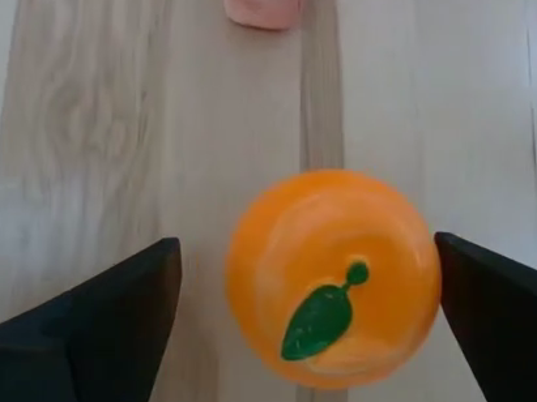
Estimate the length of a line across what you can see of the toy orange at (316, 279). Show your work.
True size: about 4.8 cm
Edges: (226, 279), (439, 279)
Apparent size = 439 - 226 = 213 px
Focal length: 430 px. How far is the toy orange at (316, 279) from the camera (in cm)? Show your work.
Depth = focal length * true size / apparent size = 430 * 4.8 / 213 = 9.7 cm
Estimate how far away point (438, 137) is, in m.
0.149
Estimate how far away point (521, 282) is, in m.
0.076
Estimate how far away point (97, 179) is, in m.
0.126
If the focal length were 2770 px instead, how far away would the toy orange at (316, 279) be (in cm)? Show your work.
Depth = focal length * true size / apparent size = 2770 * 4.8 / 213 = 62.4 cm
